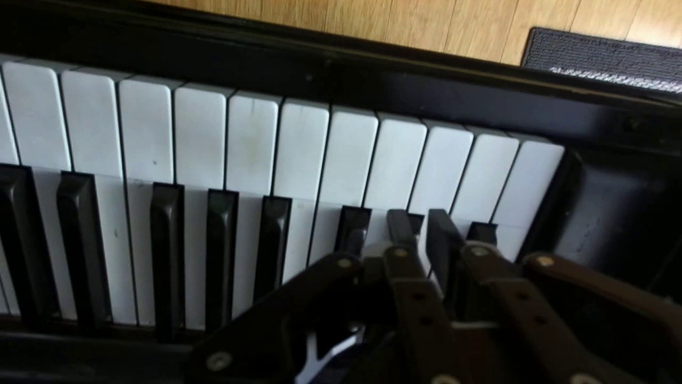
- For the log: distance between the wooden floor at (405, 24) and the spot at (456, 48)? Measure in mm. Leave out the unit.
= 134
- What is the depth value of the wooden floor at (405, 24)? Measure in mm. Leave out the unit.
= 901
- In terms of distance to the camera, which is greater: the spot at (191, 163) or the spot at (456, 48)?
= spot at (456, 48)
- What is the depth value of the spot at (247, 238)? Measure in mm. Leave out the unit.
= 210
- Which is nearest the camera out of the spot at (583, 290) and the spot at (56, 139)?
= spot at (583, 290)
